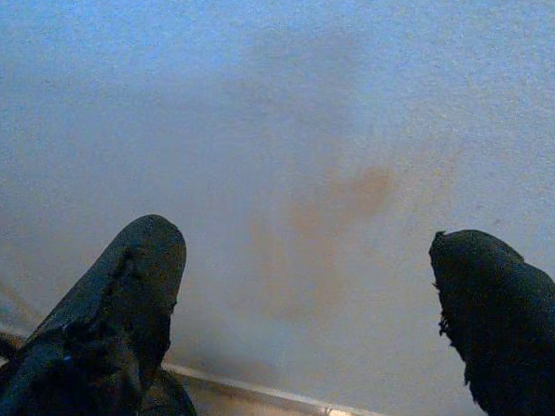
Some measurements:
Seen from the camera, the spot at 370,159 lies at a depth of 234 millimetres.
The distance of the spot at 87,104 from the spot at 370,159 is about 186 millimetres.
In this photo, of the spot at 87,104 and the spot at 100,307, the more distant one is the spot at 87,104.
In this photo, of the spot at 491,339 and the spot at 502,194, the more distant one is the spot at 502,194.
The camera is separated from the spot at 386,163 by 233 millimetres.
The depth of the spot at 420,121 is 208 millimetres.
